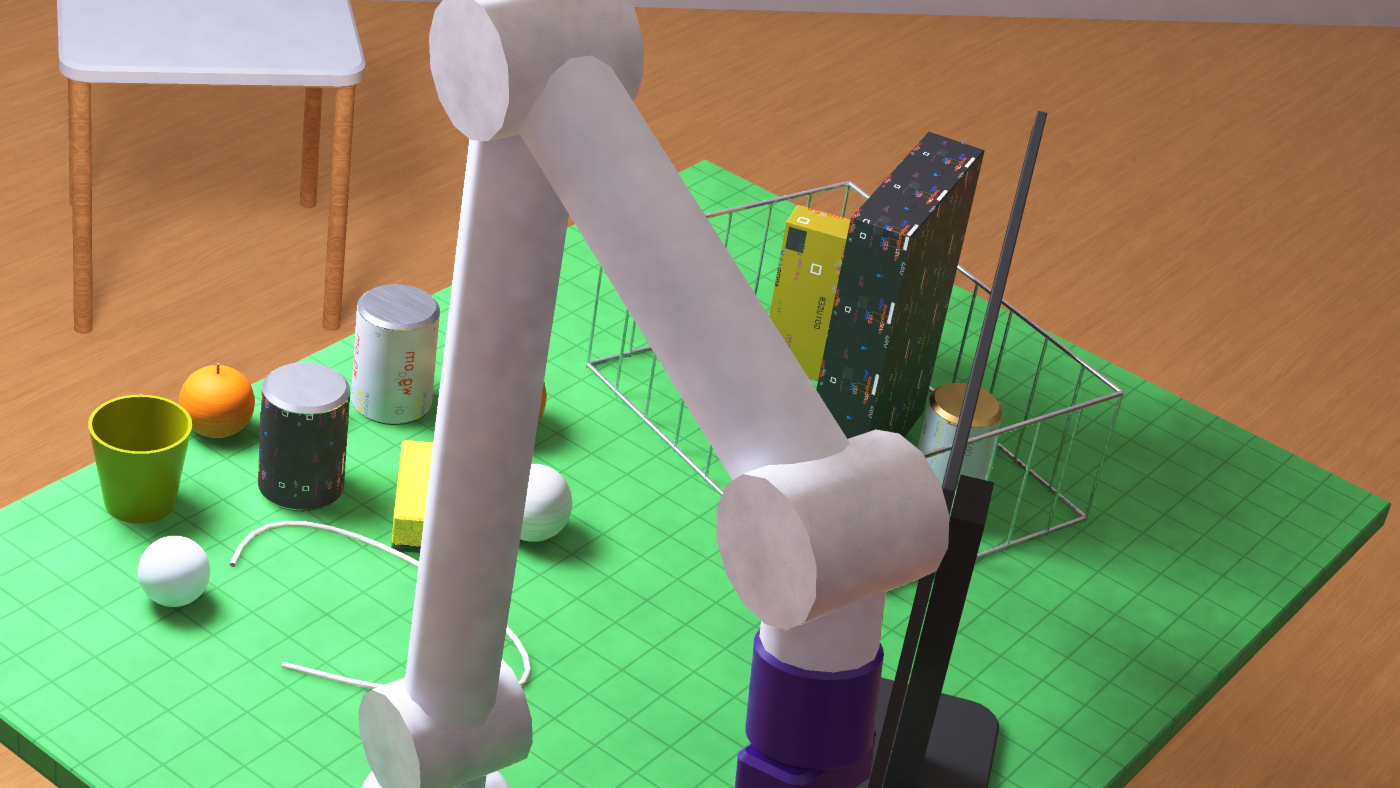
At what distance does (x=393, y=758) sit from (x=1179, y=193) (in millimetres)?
3142

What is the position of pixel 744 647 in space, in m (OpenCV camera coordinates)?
(0.037, 0.210, 1.951)

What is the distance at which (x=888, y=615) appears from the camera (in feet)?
6.60

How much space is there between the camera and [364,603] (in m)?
1.93

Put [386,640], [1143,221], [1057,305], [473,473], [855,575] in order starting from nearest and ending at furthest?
[855,575]
[473,473]
[386,640]
[1057,305]
[1143,221]

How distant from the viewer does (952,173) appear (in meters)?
2.07

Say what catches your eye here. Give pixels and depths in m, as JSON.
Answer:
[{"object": "can", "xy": [303, 436], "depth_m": 1.969}]

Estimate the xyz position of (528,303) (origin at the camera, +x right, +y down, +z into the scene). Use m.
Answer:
(-0.104, -0.055, 1.424)

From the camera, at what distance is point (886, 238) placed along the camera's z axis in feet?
6.49

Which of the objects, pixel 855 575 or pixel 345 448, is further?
pixel 345 448

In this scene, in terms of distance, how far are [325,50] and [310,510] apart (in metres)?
1.61

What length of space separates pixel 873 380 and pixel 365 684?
522mm

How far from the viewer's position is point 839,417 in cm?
208.6

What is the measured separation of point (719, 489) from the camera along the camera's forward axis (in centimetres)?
212.0

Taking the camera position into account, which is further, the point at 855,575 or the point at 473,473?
the point at 473,473

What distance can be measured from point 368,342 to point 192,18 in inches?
62.50

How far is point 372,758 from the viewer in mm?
1672

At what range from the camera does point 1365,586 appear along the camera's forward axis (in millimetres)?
3529
